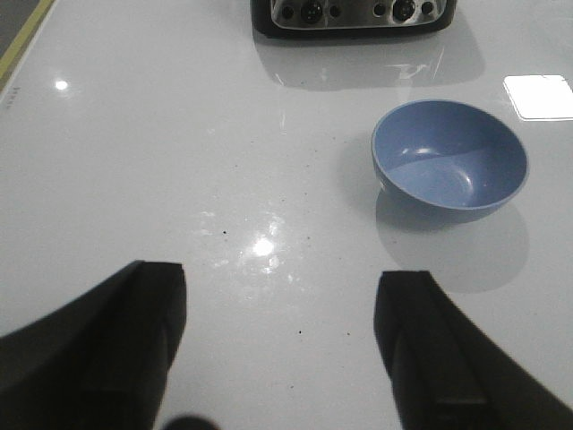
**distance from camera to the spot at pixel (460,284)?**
372 millimeters.

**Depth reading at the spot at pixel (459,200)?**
423 millimeters.

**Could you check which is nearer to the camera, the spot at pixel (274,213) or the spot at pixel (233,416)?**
The spot at pixel (233,416).

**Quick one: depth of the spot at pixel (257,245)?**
397 millimeters.

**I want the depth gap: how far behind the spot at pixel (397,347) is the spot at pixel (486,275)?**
284 millimeters.

